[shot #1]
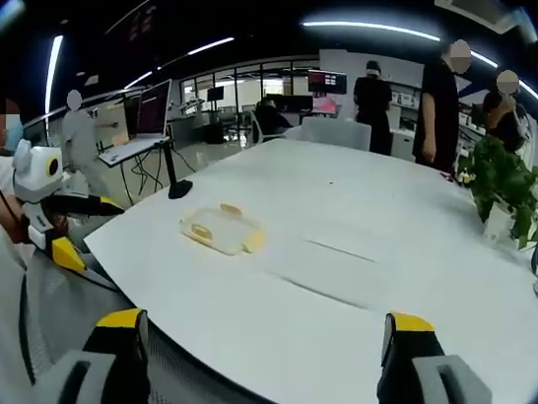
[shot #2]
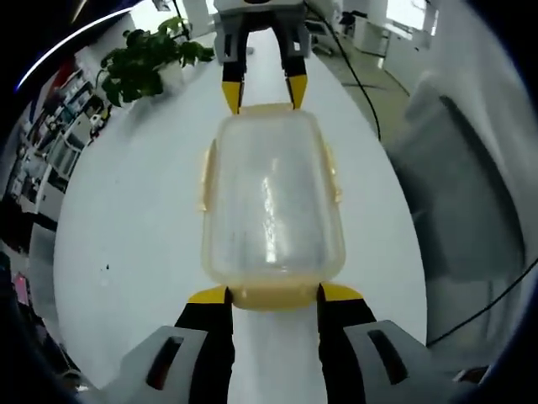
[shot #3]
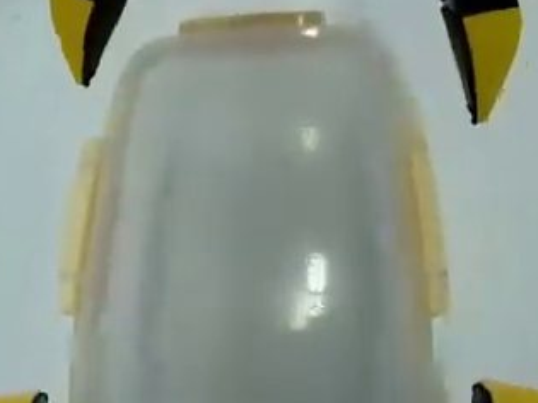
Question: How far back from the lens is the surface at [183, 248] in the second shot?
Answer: Around 24.3 cm.

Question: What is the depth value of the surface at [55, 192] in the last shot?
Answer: Roughly 19.8 cm from the viewpoint.

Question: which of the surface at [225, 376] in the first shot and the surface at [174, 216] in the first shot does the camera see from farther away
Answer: That's the surface at [174, 216] in the first shot.

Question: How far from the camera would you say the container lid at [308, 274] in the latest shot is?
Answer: The depth is 16.8 cm.

